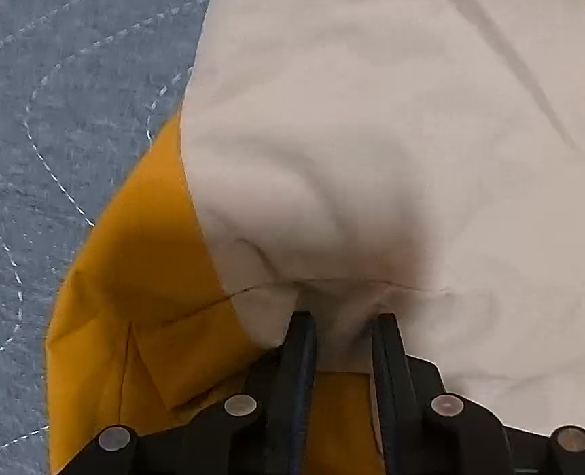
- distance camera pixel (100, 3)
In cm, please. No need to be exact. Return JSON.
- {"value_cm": 14}
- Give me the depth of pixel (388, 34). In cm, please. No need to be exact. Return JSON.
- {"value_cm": 12}
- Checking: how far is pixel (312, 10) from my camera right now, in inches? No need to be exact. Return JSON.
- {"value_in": 5}
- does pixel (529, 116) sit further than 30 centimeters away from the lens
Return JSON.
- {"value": false}
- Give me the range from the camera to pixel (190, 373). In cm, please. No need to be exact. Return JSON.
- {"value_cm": 11}
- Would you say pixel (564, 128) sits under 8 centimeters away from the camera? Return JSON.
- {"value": false}
